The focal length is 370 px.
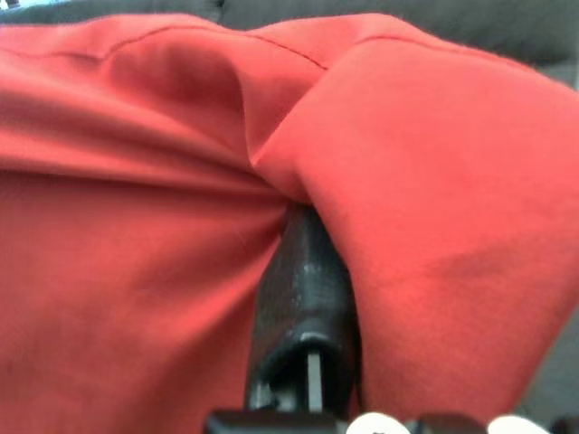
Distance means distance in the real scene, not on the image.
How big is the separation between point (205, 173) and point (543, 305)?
0.247ft

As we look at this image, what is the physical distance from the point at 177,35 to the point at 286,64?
0.093 ft

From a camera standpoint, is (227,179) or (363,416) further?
(227,179)

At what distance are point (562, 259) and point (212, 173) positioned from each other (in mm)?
75

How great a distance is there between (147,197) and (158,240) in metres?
0.013

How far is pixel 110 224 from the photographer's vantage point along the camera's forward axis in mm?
90

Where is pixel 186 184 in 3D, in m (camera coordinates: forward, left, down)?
(0.090, 0.025, -0.006)

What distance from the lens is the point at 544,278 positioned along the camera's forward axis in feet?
0.214

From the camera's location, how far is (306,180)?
61 millimetres

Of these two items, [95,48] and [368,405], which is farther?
[95,48]

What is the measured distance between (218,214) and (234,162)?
0.046ft

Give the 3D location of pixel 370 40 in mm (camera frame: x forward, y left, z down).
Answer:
(67, -15, -31)

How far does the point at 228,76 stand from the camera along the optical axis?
8.1 centimetres

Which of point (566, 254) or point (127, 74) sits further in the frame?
point (127, 74)

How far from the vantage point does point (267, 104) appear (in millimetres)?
78

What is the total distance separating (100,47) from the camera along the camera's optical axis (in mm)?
93

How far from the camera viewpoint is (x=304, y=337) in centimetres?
6.2

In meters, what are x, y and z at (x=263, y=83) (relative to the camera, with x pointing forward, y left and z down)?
(0.075, 0.005, -0.026)

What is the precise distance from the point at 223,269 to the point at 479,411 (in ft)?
0.194

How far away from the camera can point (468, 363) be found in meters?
0.063

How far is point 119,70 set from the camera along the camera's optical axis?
3.57 inches
